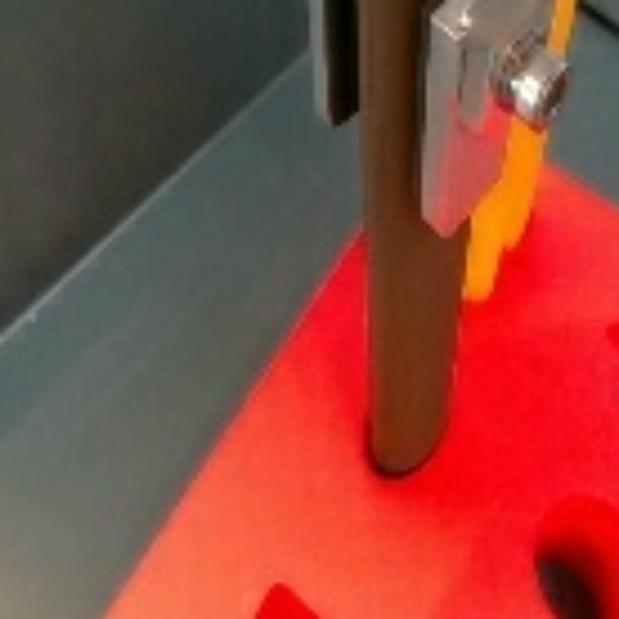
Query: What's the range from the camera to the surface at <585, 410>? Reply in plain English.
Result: Depth: 238 millimeters.
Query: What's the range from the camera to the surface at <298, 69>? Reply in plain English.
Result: Depth: 386 millimeters.
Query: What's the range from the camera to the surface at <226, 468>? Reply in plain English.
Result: Depth: 238 millimeters.
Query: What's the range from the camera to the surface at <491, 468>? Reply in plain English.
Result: Depth: 231 millimeters.
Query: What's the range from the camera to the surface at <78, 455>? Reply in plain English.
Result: Depth: 298 millimeters.
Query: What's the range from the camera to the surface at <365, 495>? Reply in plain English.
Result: Depth: 231 millimeters.
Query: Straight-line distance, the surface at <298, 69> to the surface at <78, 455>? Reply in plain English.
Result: Roughly 191 millimeters.
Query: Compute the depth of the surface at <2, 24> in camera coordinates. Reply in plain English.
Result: I'd say 282 millimeters.
